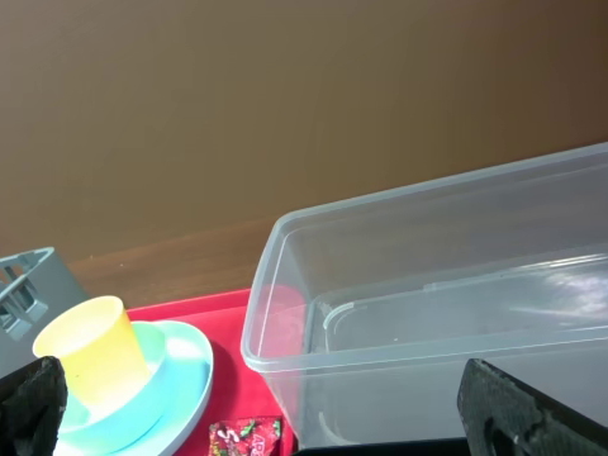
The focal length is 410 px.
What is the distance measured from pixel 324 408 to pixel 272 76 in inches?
16.56

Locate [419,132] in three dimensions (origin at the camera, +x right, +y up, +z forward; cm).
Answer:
(15.1, 12.6, 56.0)

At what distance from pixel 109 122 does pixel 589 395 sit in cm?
60.1

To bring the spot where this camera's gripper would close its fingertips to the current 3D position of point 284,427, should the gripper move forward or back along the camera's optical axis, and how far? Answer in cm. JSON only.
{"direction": "forward", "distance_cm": 20.0}

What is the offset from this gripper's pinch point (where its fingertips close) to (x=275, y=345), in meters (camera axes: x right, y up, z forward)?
(-0.009, -0.043, 0.178)

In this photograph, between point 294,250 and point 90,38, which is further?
point 90,38

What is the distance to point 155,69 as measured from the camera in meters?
0.533

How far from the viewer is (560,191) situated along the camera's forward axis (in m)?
0.332

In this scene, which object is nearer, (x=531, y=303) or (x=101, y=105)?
(x=531, y=303)

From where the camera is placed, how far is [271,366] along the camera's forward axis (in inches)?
8.65

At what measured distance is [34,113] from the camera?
56.9cm

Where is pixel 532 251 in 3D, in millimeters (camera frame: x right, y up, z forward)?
(189, -19, 361)

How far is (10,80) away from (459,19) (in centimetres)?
60.4

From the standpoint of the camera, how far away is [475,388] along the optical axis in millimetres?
93

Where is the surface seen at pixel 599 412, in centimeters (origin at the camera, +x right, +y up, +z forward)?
(15.2, -9.6, 22.8)

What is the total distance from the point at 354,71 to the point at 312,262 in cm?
27.9

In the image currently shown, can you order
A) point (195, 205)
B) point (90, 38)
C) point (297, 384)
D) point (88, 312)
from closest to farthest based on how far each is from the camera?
point (297, 384) < point (88, 312) < point (90, 38) < point (195, 205)

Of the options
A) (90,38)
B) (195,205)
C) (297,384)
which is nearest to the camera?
(297,384)

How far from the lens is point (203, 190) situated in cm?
61.6

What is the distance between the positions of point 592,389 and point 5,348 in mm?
480

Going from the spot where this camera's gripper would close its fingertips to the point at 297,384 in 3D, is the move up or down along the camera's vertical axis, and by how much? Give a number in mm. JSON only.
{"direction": "down", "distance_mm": 53}

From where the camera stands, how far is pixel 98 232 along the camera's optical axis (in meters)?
0.665

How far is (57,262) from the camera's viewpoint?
481 mm

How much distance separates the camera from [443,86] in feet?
1.742

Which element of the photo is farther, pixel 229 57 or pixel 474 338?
pixel 229 57

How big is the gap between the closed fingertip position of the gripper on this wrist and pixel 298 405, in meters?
0.168

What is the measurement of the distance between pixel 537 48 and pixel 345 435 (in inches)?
19.13
